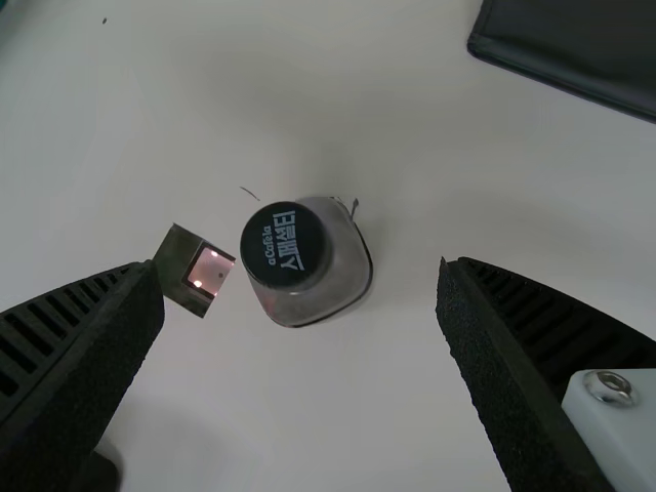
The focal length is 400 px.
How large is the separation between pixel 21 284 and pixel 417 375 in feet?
1.209

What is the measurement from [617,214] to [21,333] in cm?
37.1

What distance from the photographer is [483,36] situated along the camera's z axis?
335mm

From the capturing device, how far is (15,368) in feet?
0.229

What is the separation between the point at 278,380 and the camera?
0.325 m

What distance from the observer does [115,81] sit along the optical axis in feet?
1.312

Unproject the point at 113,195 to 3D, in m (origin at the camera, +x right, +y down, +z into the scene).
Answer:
(-0.203, -0.047, 0.377)

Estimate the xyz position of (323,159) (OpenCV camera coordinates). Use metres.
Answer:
(-0.005, -0.076, 0.353)

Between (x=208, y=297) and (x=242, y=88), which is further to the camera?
(x=242, y=88)

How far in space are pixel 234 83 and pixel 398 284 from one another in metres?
0.242

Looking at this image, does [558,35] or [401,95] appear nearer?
[558,35]

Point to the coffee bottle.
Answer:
(342, 276)

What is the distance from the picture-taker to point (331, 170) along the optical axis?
35.1cm

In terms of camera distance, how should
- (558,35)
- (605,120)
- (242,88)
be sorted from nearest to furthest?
(558,35) → (605,120) → (242,88)

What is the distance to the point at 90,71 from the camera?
40.7 cm

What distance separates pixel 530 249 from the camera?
0.316 metres

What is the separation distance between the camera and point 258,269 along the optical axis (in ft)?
0.560
